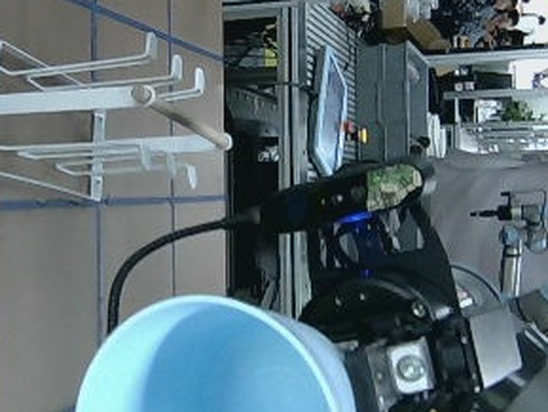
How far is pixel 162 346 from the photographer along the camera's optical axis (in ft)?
0.891

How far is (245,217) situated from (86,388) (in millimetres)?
240

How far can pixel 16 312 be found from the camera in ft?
2.944

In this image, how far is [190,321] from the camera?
10.54 inches

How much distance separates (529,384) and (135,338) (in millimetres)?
303

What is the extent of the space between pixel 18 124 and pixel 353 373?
676 mm

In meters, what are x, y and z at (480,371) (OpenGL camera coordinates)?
(0.074, -0.059, -0.320)

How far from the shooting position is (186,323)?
268mm

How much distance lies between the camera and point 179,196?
1314mm

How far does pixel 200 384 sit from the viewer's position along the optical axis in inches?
11.96

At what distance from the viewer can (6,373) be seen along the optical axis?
882mm

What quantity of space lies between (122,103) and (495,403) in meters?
0.458

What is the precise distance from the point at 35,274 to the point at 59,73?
224 mm

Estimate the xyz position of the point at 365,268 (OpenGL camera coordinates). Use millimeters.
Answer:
(44, -30, -429)

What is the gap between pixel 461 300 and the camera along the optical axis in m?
0.485

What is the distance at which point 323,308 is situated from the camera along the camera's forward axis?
1.353 feet

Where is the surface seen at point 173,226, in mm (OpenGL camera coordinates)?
(-149, -31, -1290)

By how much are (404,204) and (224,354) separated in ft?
0.499
